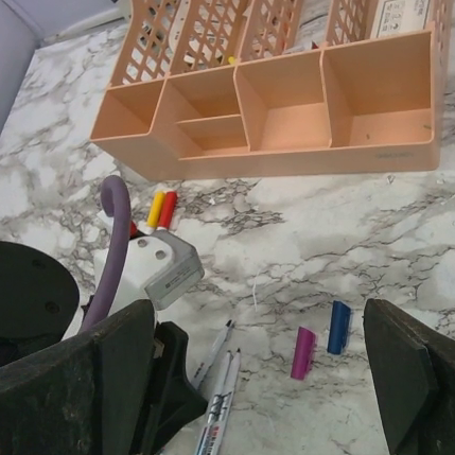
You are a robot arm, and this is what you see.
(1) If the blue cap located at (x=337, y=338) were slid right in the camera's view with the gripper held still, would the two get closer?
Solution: no
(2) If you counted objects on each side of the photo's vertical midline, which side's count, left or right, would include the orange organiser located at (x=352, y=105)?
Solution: right
